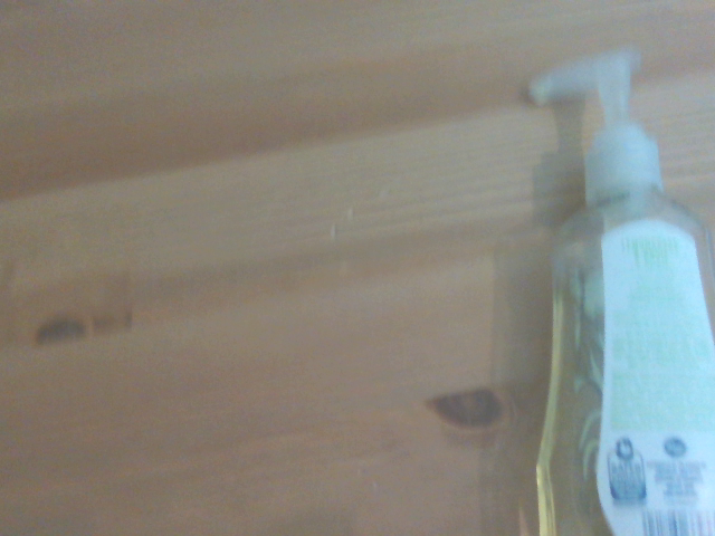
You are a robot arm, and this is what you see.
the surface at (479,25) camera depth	285 mm.
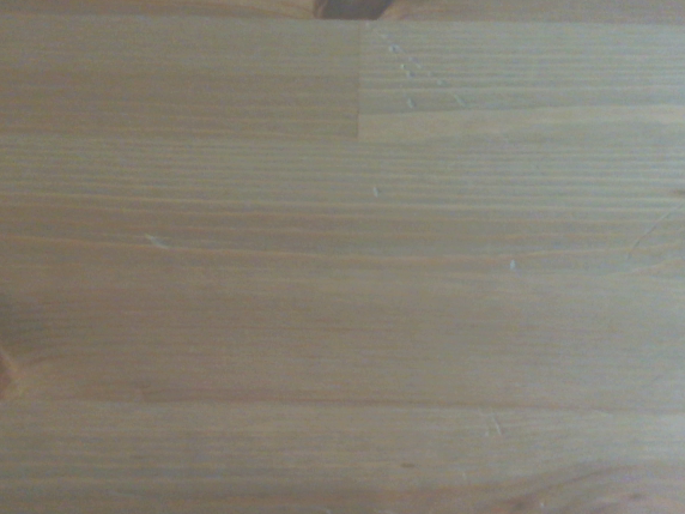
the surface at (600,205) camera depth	166 mm.
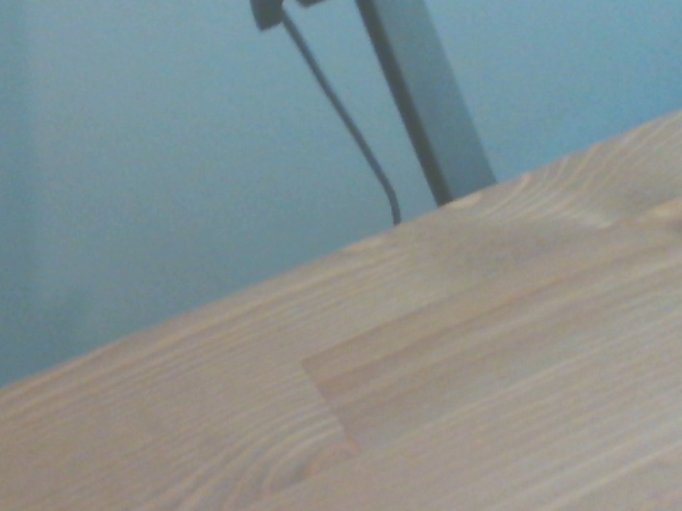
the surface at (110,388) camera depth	375 mm.
